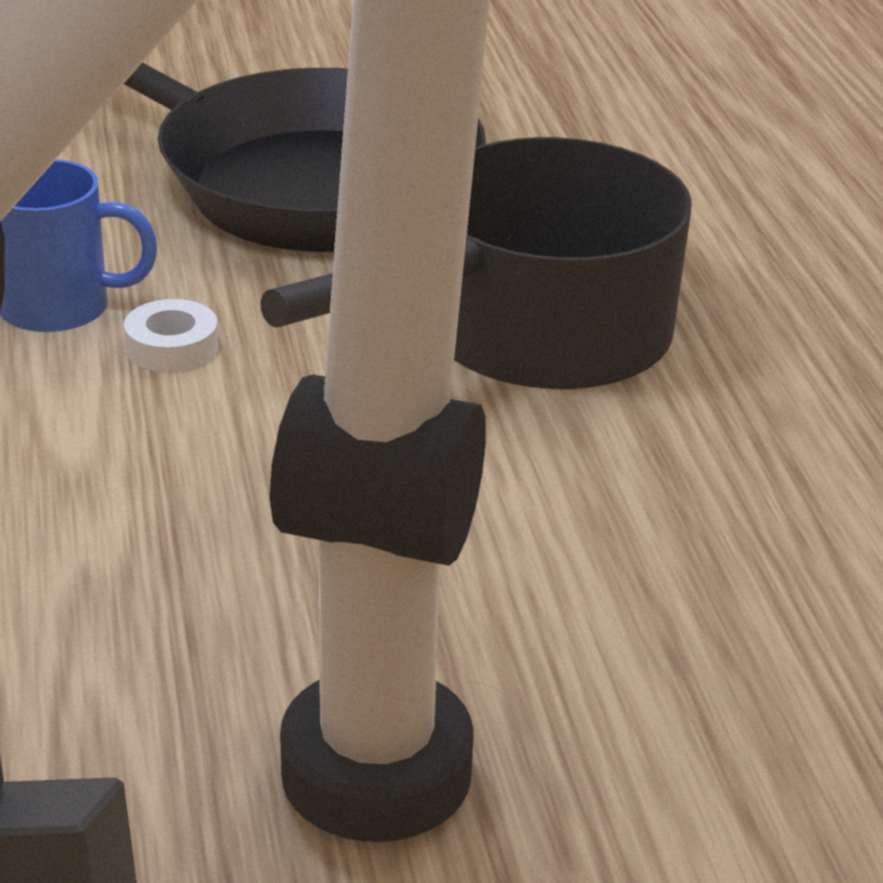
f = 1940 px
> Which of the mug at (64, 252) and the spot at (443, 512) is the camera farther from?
The mug at (64, 252).
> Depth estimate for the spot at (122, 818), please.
Roughly 21.2 in.
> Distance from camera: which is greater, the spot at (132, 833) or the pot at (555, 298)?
The pot at (555, 298).
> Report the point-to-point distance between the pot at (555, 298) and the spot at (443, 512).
Roughly 16.4 in.
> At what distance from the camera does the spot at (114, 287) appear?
Roughly 50.5 in.
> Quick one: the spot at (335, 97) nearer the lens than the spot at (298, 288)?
No.
